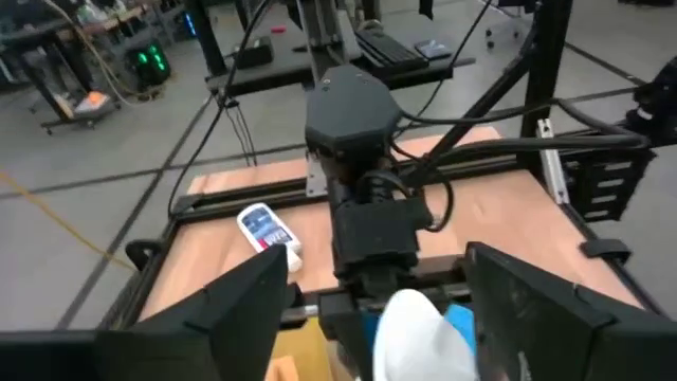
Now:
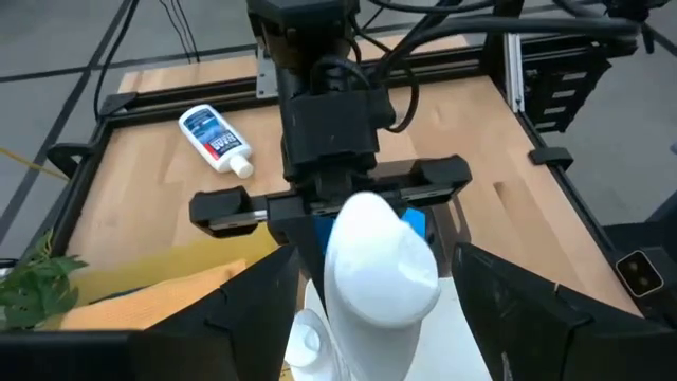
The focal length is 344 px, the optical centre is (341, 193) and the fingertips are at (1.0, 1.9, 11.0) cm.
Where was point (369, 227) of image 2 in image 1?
[413, 321]
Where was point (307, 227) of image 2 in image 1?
[354, 326]
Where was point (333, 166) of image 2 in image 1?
[379, 264]
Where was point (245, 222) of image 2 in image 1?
[297, 317]
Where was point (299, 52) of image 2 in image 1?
[347, 167]
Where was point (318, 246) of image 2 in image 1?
[365, 346]
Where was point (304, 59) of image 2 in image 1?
[350, 174]
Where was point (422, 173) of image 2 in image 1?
[462, 270]
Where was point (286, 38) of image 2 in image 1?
[336, 158]
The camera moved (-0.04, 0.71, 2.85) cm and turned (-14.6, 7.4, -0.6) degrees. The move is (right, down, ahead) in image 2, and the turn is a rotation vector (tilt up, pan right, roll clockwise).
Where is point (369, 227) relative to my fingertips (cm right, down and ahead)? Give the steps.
In image 1: (413, 321)
Lens distortion: too large to triangulate
Depth by eye ≈ 8.7 cm
Right of the camera = (x − centre x) × depth / focal length = (369 − 341) × 8.7 / 344 = 0.7 cm
Down from the camera = (y − centre y) × depth / focal length = (227 − 193) × 8.7 / 344 = 0.9 cm
Offset = (right, down, depth) − fingertips = (0.7, 0.9, 8.7) − (1.0, 1.9, 11.0) = (-0.3, -1.0, -2.3) cm
Would closing now pinch that exact spot? maybe
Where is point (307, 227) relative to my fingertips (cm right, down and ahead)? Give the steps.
In image 1: (354, 326)
Lens distortion: small
Without the rotation = (354, 326) rotated by (14.6, -7.4, 0.6) degrees = (309, 233)
Parallax in y = 233 − 227 = 6 px, too small to triangulate
Depth by eye ≈ 21.0 cm
Right of the camera = (x − centre x) × depth / focal length = (307 − 341) × 21.0 / 344 = -2.1 cm
Down from the camera = (y − centre y) × depth / focal length = (227 − 193) × 21.0 / 344 = 2.1 cm
Offset = (right, down, depth) − fingertips = (-2.1, 2.1, 21.0) − (1.0, 1.9, 11.0) = (-3.1, 0.2, 10.0) cm
Would closing now pinch that exact spot? no
